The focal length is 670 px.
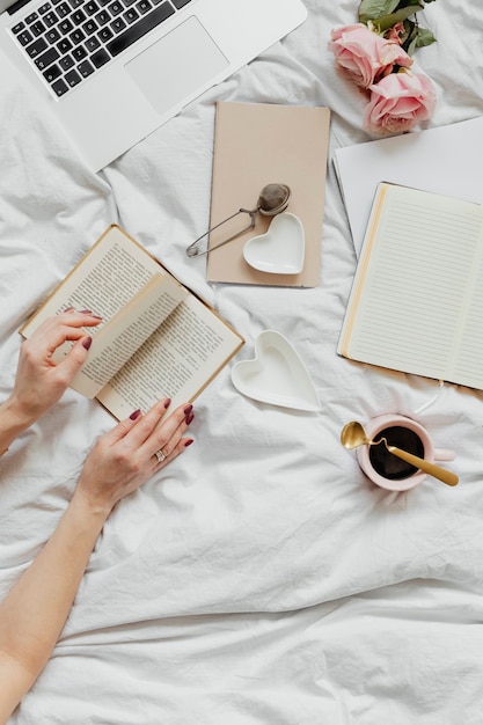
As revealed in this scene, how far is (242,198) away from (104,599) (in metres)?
0.56

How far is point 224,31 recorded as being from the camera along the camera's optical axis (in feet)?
2.86

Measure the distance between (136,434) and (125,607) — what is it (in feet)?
0.74

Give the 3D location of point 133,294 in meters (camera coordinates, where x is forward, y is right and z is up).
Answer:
(0.89, -0.14, 0.09)

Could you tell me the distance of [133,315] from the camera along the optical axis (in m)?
0.84

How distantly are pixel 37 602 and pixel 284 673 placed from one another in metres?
0.33

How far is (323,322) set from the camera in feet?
2.93

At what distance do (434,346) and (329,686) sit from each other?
1.51ft

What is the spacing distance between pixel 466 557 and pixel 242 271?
0.47 meters

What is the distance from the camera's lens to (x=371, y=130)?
0.88 m

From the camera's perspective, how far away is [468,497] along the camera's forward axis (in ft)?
2.87

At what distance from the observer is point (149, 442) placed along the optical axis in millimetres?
856

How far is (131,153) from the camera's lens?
2.93ft

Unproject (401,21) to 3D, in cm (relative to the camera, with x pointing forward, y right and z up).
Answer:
(87, 21, 44)

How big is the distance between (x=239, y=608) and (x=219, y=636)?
1.9 inches

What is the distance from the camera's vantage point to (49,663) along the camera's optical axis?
87 centimetres

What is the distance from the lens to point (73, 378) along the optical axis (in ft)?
2.77

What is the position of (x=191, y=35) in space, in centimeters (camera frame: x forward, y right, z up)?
(87, -6, 43)
